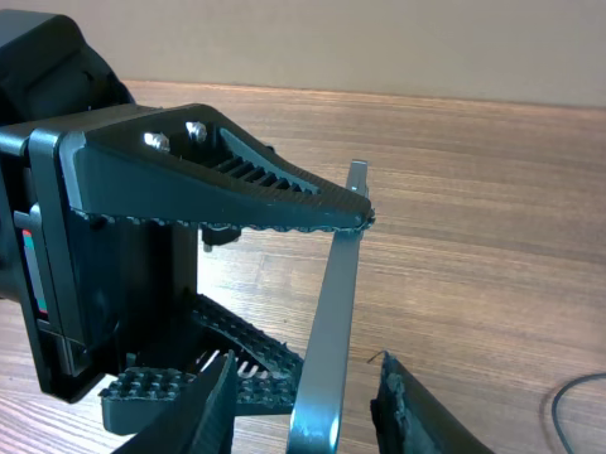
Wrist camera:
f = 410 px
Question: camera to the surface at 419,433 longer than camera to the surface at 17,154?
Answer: no

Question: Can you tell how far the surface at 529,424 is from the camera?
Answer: 39 cm

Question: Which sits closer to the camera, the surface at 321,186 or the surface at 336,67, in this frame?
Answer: the surface at 321,186

